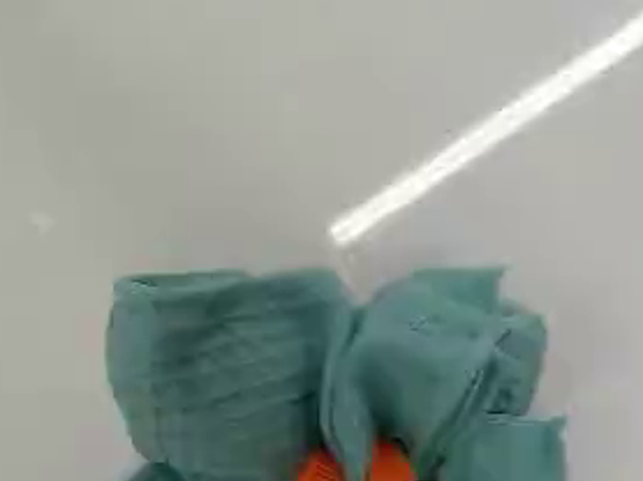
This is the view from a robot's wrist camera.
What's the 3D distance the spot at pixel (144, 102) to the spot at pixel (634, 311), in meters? 0.242 m.
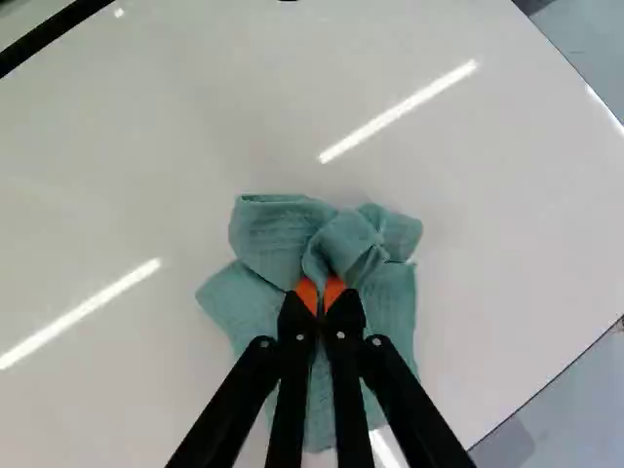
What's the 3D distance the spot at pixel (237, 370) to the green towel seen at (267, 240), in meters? 0.083 m.
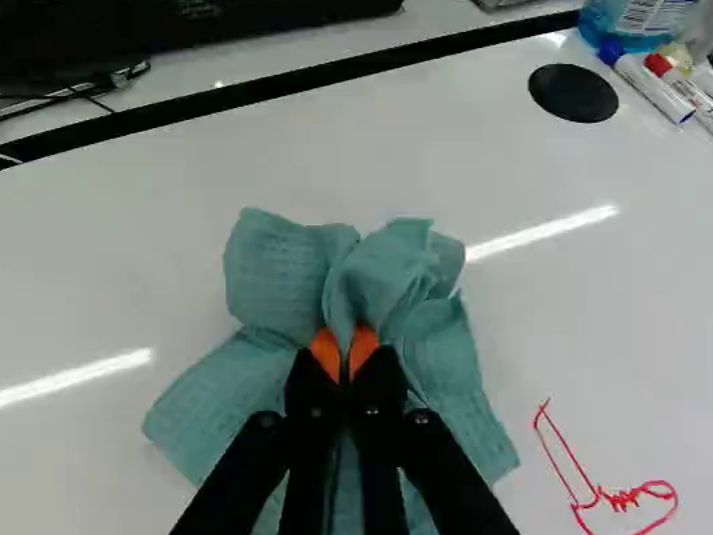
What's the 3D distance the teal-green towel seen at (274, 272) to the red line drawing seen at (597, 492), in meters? 0.226 m.
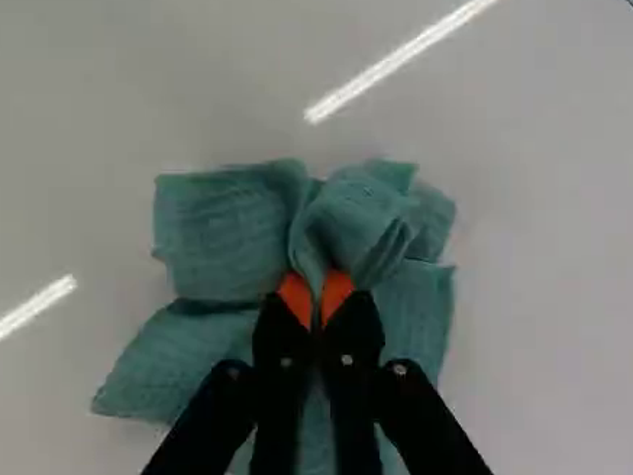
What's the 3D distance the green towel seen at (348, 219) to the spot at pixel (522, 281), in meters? 0.140 m.
